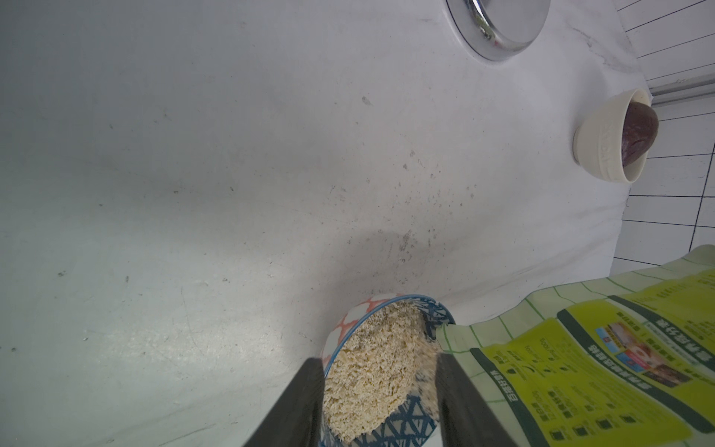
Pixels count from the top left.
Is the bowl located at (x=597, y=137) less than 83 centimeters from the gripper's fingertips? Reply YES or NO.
YES
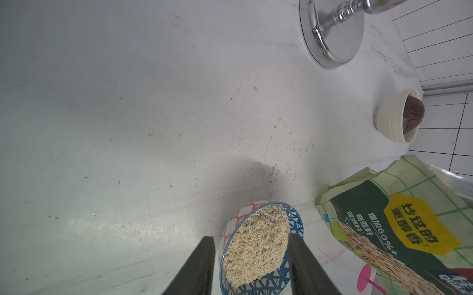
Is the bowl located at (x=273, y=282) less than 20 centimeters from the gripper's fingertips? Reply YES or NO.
YES
